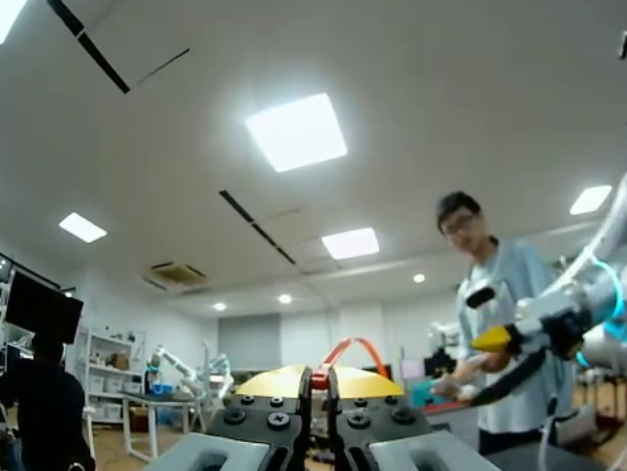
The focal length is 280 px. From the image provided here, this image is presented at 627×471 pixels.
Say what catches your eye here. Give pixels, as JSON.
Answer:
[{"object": "red tape", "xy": [373, 353]}]

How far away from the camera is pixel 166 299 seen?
15.593ft

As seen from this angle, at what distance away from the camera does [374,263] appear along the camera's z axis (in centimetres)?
393.3

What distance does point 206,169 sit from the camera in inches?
85.79

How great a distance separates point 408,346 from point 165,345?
4.51m

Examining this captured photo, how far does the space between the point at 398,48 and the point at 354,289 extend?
3.84 metres

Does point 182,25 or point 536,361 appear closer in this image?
point 536,361

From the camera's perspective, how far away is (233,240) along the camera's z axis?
10.600 feet

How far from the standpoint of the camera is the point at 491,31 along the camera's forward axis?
43.65 inches

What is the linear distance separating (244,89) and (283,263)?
260.9cm

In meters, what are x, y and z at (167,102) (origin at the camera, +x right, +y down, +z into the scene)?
(-0.979, -0.893, 1.551)

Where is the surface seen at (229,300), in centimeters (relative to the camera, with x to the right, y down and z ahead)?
(-151.7, 116.6, 484.3)

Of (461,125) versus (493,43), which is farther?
(461,125)

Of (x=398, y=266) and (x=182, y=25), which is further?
(x=398, y=266)

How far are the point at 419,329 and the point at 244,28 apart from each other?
16.321 ft

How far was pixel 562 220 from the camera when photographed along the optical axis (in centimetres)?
315.3

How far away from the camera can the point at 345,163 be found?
88.37 inches

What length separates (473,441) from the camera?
1.09 metres
